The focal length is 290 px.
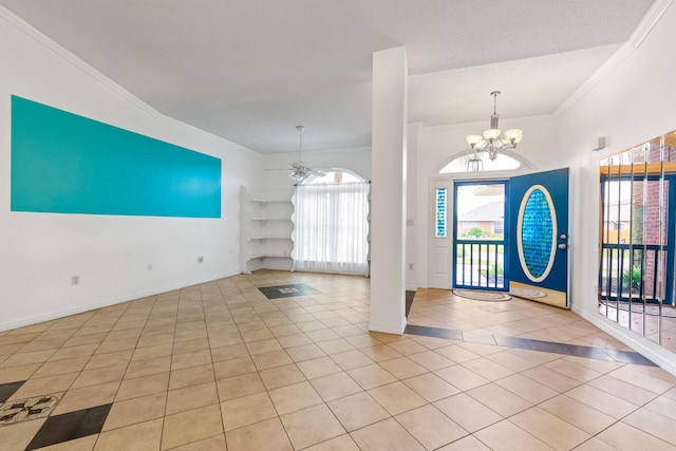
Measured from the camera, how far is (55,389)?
2.11 metres

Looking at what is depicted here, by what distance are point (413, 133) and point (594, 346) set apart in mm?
4044

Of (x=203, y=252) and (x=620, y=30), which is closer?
(x=620, y=30)

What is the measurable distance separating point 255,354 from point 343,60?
10.8 ft

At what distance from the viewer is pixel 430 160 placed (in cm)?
557

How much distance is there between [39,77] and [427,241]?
5.98 m

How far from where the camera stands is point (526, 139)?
16.5ft

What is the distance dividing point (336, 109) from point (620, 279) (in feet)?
14.0

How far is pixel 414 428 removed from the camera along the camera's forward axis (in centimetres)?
174

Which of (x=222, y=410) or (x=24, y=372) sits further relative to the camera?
(x=24, y=372)

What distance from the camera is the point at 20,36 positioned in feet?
10.2

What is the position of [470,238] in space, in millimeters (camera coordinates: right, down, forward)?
(2547, 244, 5559)

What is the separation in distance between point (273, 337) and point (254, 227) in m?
4.90

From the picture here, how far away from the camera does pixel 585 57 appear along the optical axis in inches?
127

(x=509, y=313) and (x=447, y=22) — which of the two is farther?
(x=509, y=313)

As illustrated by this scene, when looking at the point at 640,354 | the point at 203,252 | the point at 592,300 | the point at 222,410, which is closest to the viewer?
the point at 222,410

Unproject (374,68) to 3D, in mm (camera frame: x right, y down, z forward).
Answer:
(406, -1752, 3221)

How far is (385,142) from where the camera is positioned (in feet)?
10.5

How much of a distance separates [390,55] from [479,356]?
3.20 m

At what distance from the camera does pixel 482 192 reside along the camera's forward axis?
5.52 meters

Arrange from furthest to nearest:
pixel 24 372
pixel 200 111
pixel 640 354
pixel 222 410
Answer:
pixel 200 111
pixel 640 354
pixel 24 372
pixel 222 410

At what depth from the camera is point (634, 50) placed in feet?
9.51

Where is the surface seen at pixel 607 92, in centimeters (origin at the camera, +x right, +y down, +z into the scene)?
(316, -156, 339)
